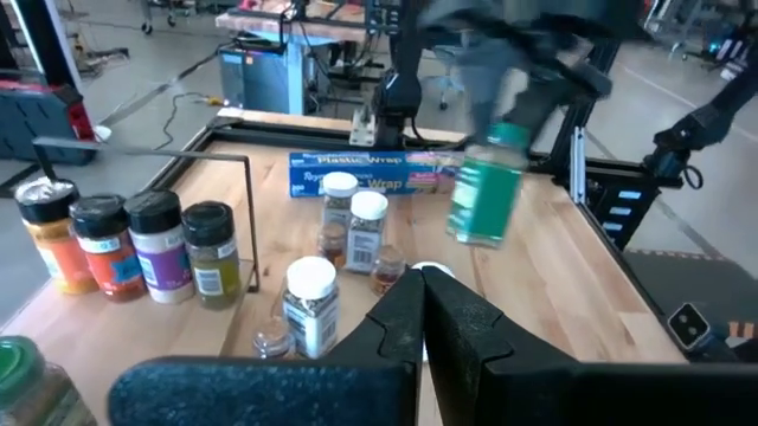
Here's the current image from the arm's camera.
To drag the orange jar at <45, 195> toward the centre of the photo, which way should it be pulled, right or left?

right

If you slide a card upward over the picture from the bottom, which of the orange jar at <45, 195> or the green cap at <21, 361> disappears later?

the orange jar

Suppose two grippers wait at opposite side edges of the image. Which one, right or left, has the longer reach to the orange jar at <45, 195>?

right

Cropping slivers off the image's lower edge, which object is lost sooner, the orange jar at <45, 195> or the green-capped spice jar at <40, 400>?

the green-capped spice jar

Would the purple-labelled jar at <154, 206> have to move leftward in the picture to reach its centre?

no

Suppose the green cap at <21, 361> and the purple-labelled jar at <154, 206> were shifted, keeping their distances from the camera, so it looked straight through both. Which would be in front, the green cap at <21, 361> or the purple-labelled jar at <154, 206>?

the green cap

